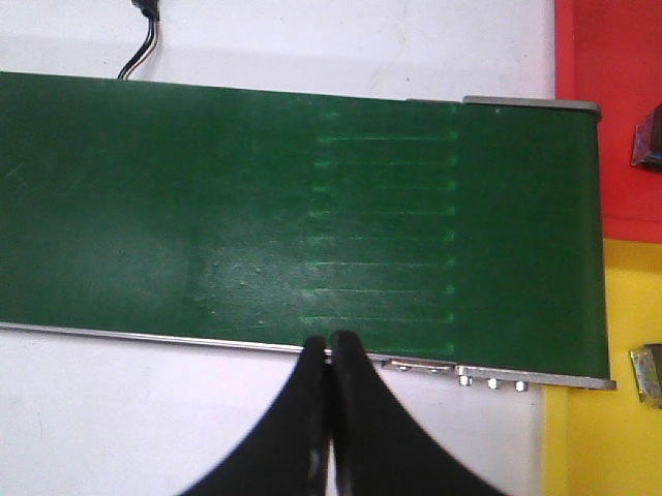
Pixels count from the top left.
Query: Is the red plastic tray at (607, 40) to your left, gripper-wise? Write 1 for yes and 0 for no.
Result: 0
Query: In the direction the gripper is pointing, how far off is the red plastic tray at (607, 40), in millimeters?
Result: about 315 mm
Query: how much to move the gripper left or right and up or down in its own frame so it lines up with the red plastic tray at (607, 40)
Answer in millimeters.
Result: 204 mm right and 73 mm up
